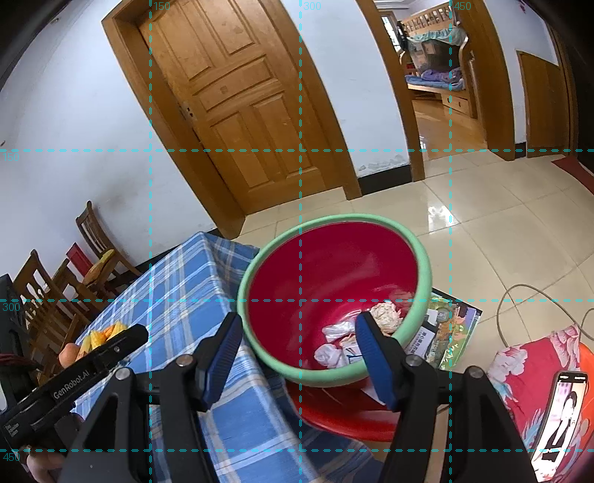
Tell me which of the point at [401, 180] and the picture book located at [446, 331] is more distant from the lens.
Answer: the point at [401, 180]
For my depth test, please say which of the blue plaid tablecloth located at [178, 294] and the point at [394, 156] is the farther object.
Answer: the point at [394, 156]
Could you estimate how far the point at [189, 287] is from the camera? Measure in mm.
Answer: 338 mm
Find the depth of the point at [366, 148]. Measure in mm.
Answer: 1131 mm
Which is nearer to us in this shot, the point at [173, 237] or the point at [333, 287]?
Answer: the point at [333, 287]
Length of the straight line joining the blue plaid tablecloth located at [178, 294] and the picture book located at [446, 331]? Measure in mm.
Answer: 506 mm
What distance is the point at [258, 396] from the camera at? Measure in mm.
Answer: 171 mm
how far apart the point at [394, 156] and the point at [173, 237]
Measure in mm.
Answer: 1656 mm
